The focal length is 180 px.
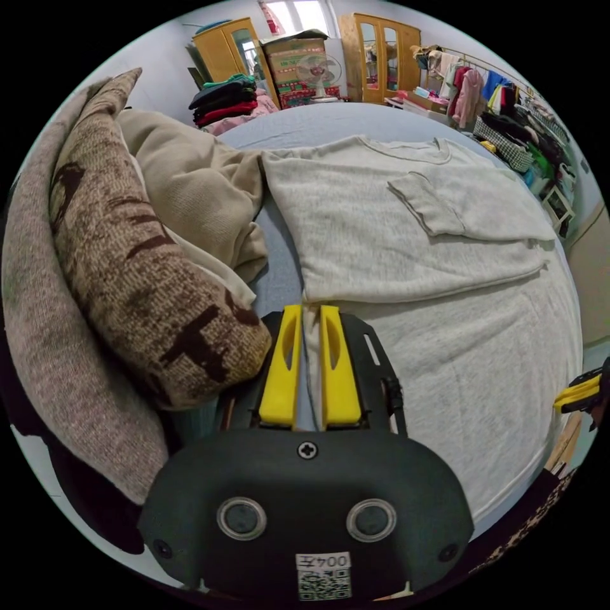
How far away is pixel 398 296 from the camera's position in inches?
5.89

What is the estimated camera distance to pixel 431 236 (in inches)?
6.48

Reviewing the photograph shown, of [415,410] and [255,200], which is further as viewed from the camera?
[255,200]

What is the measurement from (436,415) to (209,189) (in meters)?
0.280

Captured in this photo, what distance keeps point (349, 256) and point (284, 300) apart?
0.259ft

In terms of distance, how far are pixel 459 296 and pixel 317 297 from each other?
0.502 feet

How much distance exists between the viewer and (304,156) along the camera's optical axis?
21.1 cm

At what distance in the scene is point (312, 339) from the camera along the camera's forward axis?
155mm

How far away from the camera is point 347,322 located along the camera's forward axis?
0.340ft

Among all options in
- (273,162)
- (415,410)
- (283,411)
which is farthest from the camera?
(273,162)

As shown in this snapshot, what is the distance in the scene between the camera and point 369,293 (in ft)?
0.494

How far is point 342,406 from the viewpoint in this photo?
64mm

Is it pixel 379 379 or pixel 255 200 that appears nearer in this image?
pixel 379 379

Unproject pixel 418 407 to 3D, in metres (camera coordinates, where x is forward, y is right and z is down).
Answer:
(0.132, 0.104, 0.090)

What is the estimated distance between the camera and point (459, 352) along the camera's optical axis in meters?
0.136

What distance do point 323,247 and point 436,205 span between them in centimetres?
16.4

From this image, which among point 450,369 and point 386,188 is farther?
point 386,188

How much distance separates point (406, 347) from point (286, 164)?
0.861ft

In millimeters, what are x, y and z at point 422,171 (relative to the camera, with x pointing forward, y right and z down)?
(187, 177, -213)

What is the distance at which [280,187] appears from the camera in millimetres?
188

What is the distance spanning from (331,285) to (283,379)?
100mm

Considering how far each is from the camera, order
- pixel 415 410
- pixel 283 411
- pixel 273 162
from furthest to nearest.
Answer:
pixel 273 162, pixel 415 410, pixel 283 411

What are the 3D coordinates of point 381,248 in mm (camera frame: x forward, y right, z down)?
(165, 76, -62)
